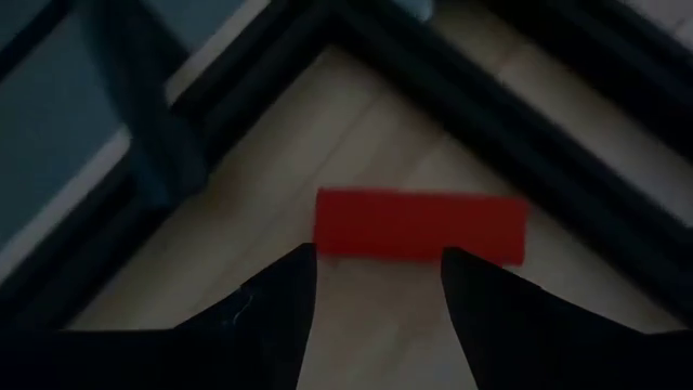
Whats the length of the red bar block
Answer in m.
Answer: roughly 0.075 metres
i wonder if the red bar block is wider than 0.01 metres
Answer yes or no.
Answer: yes
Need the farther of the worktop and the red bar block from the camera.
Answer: the worktop
